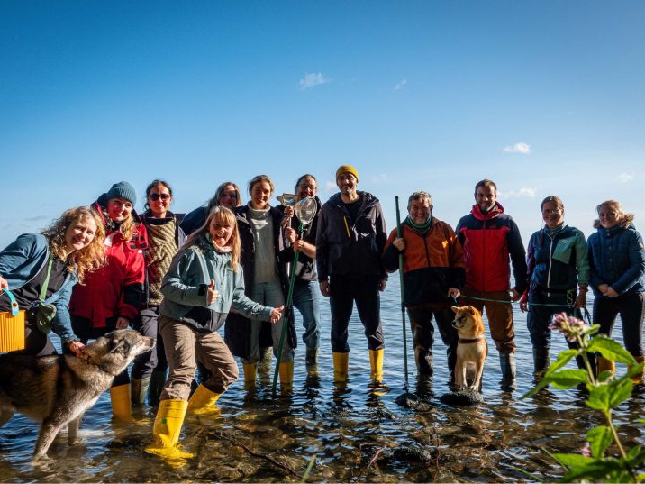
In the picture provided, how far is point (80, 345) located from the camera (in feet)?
15.4

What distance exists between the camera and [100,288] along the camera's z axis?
5509 mm

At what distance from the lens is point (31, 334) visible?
4.62 m

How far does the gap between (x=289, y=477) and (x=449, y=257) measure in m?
4.04

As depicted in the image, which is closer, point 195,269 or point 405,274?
point 195,269

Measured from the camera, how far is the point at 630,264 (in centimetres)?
707

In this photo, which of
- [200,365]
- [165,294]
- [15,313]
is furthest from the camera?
[200,365]

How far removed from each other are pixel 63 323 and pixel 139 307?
40.7 inches

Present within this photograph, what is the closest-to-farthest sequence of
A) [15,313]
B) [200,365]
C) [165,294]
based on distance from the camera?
1. [15,313]
2. [165,294]
3. [200,365]

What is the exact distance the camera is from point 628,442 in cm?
502

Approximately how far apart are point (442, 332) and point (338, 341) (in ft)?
5.37

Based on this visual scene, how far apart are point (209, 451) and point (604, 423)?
16.0 ft

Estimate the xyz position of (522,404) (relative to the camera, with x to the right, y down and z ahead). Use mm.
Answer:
(2772, 2257, 6451)

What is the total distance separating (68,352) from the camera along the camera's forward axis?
4.87 meters

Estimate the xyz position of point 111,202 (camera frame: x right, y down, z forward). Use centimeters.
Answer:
(-267, -50, 568)

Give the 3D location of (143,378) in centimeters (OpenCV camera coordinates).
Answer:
(-244, 187, 617)

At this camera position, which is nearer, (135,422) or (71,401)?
(71,401)

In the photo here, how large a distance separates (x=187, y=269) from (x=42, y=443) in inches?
87.3

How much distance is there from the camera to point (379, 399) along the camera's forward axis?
21.7 ft

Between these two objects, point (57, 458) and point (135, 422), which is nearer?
point (57, 458)

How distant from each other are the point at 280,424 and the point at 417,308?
2662mm

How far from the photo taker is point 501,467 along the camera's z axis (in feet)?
14.5

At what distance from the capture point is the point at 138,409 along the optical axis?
6.09m
